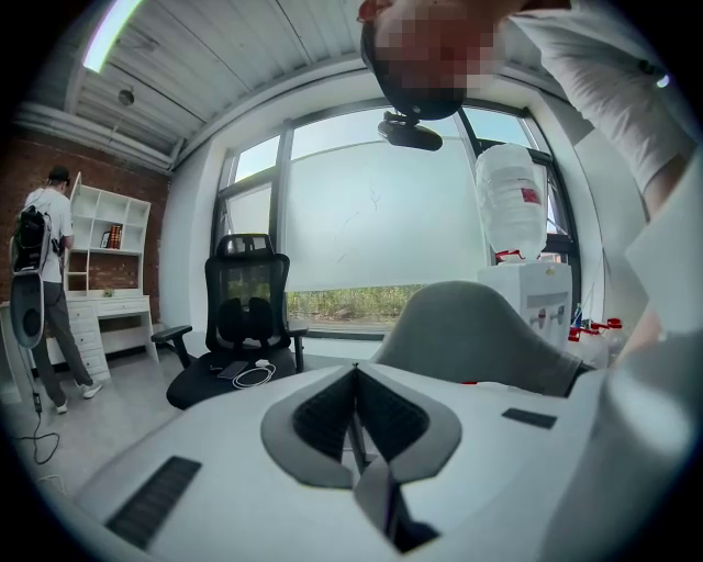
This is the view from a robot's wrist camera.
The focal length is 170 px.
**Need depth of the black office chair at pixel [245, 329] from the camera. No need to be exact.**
84 cm

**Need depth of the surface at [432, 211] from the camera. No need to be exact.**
109 cm

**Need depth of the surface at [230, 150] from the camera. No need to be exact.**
152 cm

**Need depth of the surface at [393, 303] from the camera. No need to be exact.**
119 cm

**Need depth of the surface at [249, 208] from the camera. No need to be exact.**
153 cm

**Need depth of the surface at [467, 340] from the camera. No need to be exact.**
36 cm

